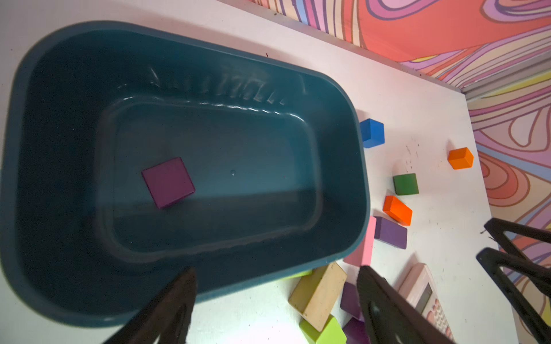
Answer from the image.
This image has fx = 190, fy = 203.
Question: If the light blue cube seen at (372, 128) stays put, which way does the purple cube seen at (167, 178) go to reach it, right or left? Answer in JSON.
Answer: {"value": "right"}

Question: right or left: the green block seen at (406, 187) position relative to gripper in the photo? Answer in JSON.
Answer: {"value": "right"}

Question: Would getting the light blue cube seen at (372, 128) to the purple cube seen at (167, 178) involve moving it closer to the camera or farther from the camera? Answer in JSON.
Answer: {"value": "closer"}

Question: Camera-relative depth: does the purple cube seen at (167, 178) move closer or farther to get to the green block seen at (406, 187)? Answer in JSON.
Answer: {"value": "farther"}

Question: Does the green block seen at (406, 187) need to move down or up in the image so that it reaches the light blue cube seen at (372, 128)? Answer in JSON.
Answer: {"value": "up"}

